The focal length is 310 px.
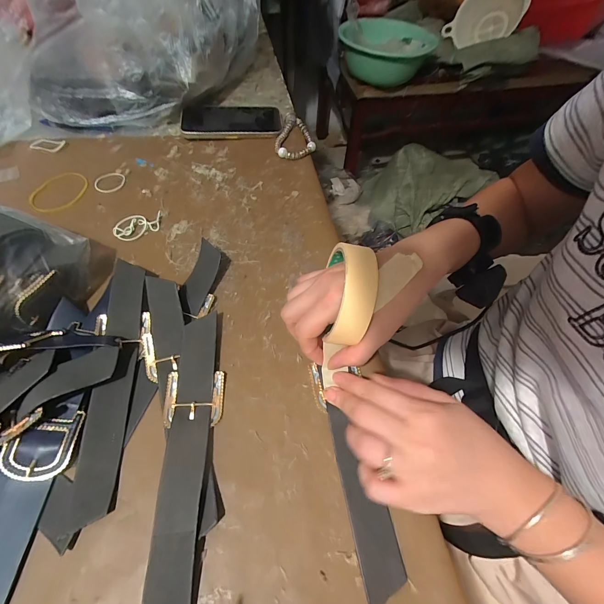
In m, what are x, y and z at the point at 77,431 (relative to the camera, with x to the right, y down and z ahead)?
(-0.181, 0.104, 0.247)

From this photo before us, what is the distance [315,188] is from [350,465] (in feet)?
1.13

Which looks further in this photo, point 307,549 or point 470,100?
point 470,100

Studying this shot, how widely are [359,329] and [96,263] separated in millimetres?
302

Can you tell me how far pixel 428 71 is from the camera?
1.02 metres

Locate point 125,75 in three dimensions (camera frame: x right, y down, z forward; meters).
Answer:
(-0.249, -0.319, 0.432)

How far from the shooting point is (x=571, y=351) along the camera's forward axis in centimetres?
23.3

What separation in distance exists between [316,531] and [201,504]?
0.09 metres

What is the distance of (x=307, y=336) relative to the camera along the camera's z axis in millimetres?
256

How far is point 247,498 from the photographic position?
235 millimetres

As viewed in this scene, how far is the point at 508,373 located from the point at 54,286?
44.6cm

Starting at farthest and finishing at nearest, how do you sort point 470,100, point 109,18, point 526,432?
point 470,100 → point 109,18 → point 526,432

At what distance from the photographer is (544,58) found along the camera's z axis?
1.13m

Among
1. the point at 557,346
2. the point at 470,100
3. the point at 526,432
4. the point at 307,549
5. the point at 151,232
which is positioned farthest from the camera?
the point at 470,100

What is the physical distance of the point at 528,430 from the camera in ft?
0.93

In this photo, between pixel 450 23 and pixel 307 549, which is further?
pixel 450 23

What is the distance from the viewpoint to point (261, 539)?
0.726ft

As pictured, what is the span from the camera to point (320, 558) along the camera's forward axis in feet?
0.71

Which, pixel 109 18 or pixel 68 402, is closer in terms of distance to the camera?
pixel 68 402

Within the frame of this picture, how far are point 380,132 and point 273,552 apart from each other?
1.35 meters

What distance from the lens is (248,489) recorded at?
0.24 m

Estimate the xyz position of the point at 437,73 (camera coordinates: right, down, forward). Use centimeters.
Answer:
(46.4, -78.2, 104.6)

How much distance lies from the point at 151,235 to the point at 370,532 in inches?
14.70
